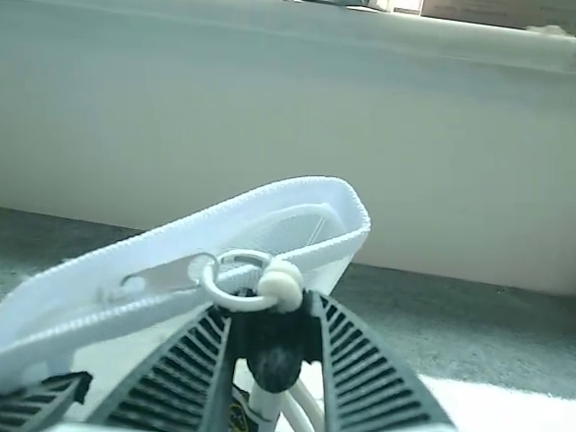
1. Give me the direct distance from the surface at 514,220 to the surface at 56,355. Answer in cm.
About 46.9 centimetres.
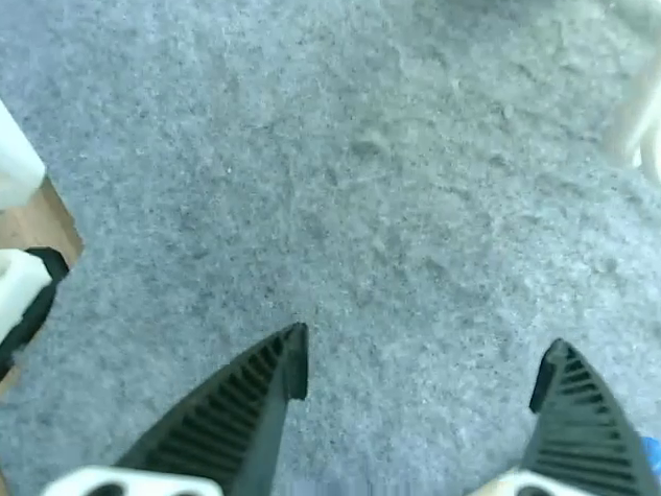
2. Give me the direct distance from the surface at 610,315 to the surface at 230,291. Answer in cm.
About 13.8 centimetres.
